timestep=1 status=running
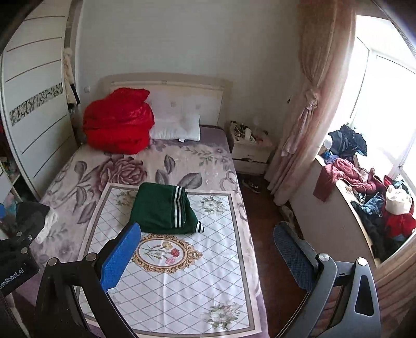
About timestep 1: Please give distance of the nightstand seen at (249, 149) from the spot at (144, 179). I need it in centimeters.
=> 135.1 cm
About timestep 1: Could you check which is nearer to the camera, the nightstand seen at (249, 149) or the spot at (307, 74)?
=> The spot at (307, 74)
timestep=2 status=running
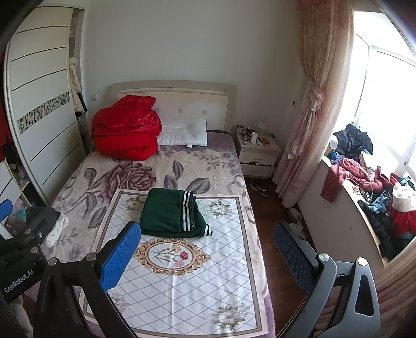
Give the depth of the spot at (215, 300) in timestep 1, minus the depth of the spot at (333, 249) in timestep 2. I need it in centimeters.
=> -39.6 cm
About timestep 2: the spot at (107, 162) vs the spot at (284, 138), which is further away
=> The spot at (284, 138)
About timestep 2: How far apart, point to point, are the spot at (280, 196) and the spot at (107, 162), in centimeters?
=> 211.2 cm
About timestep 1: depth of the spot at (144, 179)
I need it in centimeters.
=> 117.0 cm
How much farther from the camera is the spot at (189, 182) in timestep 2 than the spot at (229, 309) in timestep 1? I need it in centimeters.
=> 69.1 cm
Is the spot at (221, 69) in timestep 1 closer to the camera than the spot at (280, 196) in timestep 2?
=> Yes
